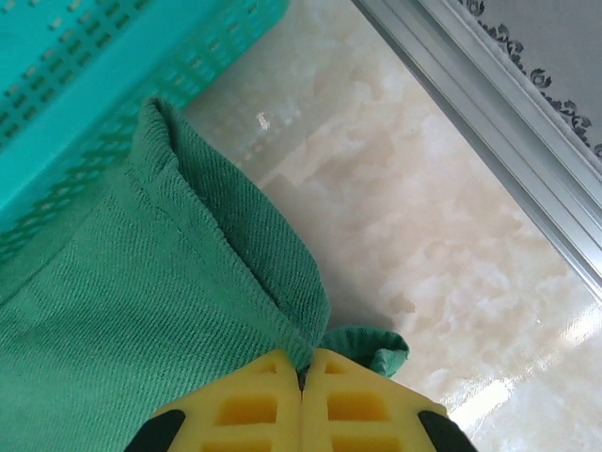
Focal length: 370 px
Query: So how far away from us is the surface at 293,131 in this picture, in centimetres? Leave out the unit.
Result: 20.2
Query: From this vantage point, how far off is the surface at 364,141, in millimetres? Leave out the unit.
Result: 198
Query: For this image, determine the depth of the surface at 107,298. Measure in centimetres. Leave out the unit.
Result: 17.9
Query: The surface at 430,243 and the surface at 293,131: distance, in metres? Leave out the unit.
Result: 0.095
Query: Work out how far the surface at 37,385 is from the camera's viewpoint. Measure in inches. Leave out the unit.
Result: 7.4
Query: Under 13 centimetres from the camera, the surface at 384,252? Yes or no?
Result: no
